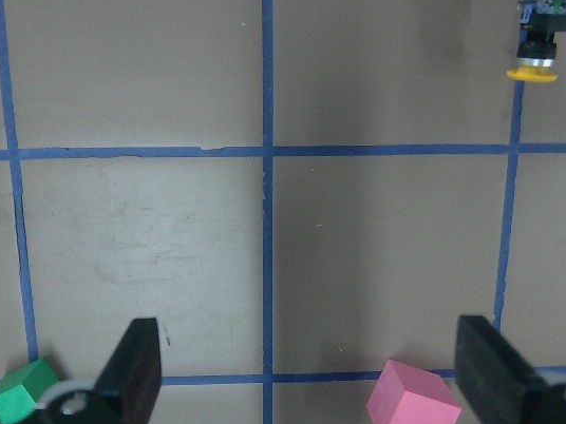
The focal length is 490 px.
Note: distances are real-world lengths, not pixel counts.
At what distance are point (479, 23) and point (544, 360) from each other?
0.35m

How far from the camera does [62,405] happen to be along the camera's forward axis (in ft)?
0.32

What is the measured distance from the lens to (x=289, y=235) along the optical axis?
0.49 metres

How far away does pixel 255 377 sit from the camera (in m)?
0.52

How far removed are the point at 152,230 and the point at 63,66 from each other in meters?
0.17

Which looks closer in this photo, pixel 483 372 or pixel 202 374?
pixel 483 372

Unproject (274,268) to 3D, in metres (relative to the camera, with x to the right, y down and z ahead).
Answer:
(-0.009, 0.057, 0.495)

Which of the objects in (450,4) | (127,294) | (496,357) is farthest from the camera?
(127,294)

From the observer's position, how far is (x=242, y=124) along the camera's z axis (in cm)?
46.5

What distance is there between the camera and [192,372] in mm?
512

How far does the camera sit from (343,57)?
1.505ft

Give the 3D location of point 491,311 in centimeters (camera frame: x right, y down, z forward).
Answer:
(21.6, 10.4, 51.9)

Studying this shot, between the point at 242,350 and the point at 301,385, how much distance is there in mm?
74

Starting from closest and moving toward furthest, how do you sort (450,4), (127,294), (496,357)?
(496,357)
(450,4)
(127,294)

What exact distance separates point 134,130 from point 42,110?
0.281 ft

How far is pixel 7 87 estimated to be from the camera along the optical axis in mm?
445

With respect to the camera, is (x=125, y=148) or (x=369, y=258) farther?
(x=369, y=258)

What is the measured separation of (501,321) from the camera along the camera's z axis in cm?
52.1

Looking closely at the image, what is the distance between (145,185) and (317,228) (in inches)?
6.78

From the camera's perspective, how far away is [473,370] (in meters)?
0.13

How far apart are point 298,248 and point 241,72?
17.8 cm

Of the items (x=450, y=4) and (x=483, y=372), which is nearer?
(x=483, y=372)

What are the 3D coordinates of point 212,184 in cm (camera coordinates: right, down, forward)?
(-6.8, -2.7, 47.4)
